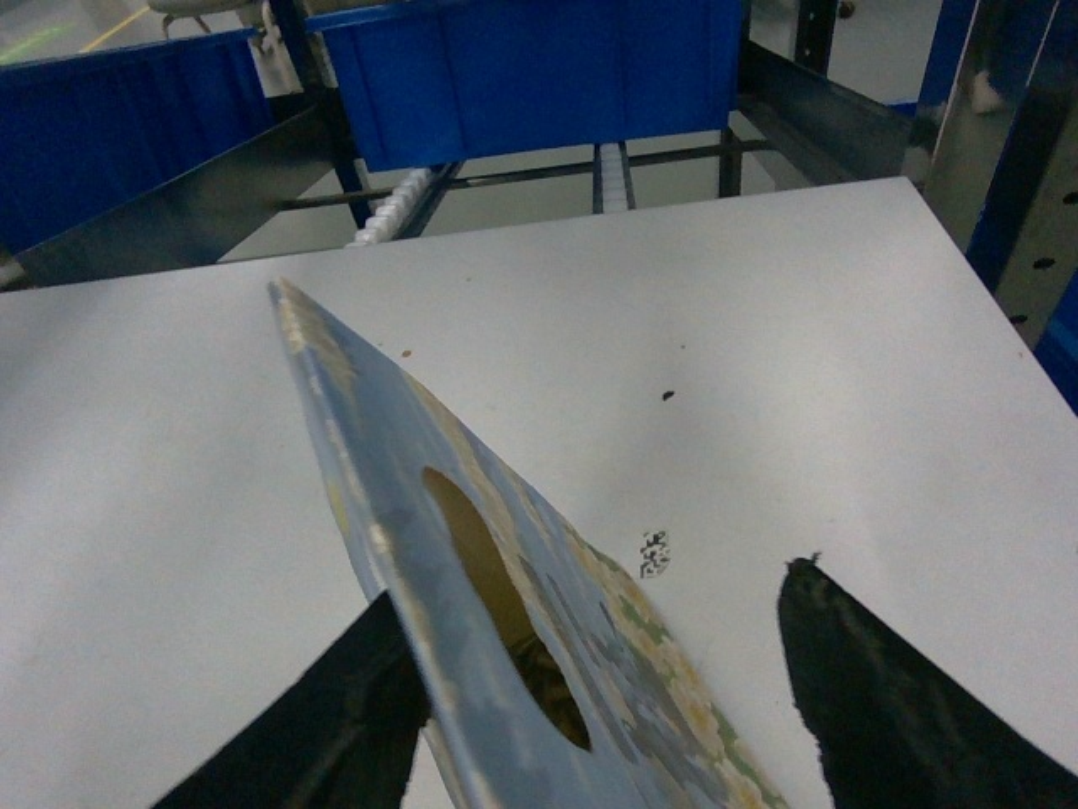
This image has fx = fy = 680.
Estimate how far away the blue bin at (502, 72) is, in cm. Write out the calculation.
Actual size ≈ 45.1 cm
Edges: (343, 92), (737, 43)
Apparent size = √((737 - 343)² + (92 - 43)²) = 397 px
Distance from the camera = focal length × actual size / apparent size = 680 × 45.1 / 397 = 77.2 cm
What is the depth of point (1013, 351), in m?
0.288
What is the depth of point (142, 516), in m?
0.298
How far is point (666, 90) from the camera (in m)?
0.766
